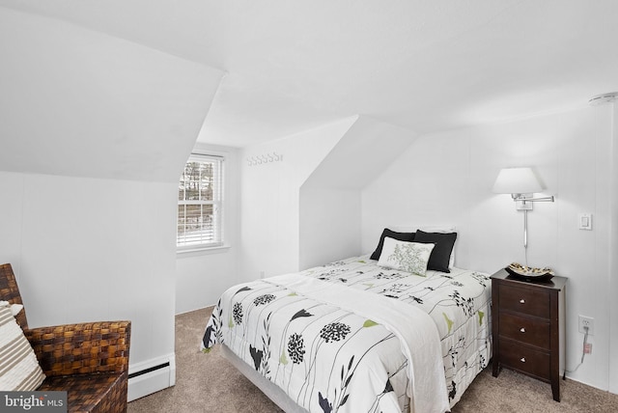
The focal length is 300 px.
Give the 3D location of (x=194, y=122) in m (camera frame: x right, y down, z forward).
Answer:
(-0.79, -0.59, 2.05)

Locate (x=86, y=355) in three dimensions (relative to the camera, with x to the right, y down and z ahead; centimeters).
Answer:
(-114, 77, 152)

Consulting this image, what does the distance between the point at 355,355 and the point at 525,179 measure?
6.99 ft

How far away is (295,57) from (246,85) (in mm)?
531

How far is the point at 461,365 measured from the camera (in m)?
2.03

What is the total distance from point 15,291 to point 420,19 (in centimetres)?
250

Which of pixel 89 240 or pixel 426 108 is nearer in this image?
pixel 89 240

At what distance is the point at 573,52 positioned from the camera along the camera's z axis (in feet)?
5.30

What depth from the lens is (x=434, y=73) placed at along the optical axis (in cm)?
190

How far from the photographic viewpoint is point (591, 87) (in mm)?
2076

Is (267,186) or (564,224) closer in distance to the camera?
(564,224)

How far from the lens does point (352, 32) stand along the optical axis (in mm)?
1432

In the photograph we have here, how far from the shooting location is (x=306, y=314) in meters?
1.86

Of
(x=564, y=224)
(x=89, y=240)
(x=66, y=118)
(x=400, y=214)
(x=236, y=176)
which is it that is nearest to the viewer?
(x=66, y=118)

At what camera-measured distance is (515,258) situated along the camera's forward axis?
2.77m

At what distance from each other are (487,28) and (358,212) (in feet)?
9.23

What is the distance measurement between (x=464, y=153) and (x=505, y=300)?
153 centimetres

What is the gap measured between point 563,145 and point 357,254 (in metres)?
2.44

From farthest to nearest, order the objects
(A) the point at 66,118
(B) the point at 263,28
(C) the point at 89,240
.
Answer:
(C) the point at 89,240
(A) the point at 66,118
(B) the point at 263,28

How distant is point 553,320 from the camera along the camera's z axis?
209 cm

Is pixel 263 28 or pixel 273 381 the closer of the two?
pixel 263 28

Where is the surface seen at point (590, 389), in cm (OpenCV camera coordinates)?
(214, 139, 225)

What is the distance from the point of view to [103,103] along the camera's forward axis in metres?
1.70
